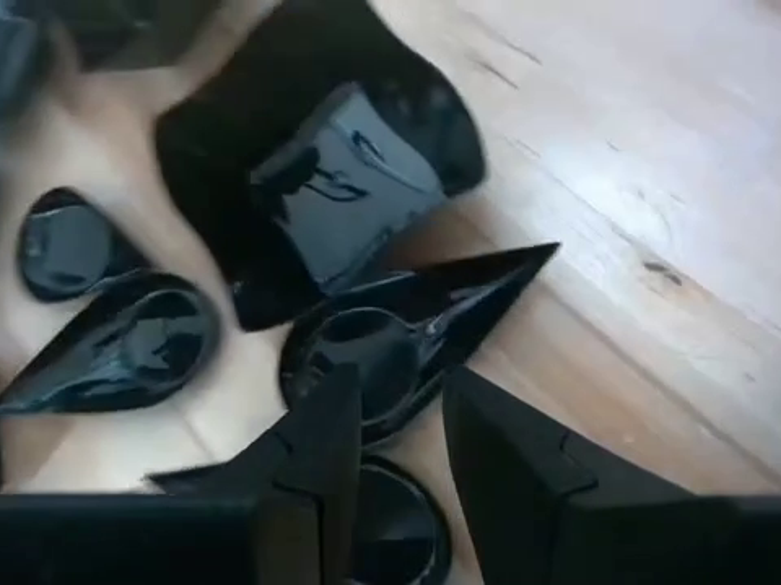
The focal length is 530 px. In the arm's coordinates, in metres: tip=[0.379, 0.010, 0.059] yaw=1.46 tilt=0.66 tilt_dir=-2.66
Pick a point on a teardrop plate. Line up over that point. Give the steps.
Teardrop plate: pixel (368, 351)
Going straight down, the gripper lands at: (462, 383)
Gap right in the picture ≈ -0.027 m
Gap up in the picture ≈ 0.009 m
Picture right, in the arm's axes = (cos(yaw), sin(yaw)) = (cos(1.46), sin(1.46)) = (0.111, 0.994)
Picture up, in the arm's axes = (-sin(yaw), cos(yaw)) = (-0.994, 0.111)
Move = gap right × picture right + gap up × picture up = -0.027 × (0.111, 0.994) + 0.009 × (-0.994, 0.111) = (-0.012, -0.026) m
Target = tip + move = (0.379, 0.010) + (-0.012, -0.026) = (0.367, -0.016) m
Distance to move = √((-0.012)² + (-0.026)²) = 0.029 m
Lined up before moving (within 0.02 m)? 0.029 ≥ 0.02, so no
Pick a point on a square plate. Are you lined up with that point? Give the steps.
Square plate: pixel (337, 163)
Going straight down, the gripper lands at: (462, 383)
Gap right in the picture ≈ -0.040 m
Gap up in the picture ≈ 0.075 m
Picture right, in the arm's axes = (cos(yaw), sin(yaw)) = (cos(1.46), sin(1.46)) = (0.111, 0.994)
Picture up, in the arm's axes = (-sin(yaw), cos(yaw)) = (-0.994, 0.111)
Move = gap right × picture right + gap up × picture up = -0.040 × (0.111, 0.994) + 0.075 × (-0.994, 0.111) = (-0.079, -0.031) m
Target = tip + move = (0.379, 0.010) + (-0.079, -0.031) = (0.300, -0.021) m
Distance to move = √((-0.079)² + (-0.031)²) = 0.085 m
Lined up (within 0.02 m)? 0.085 ≥ 0.02, so no
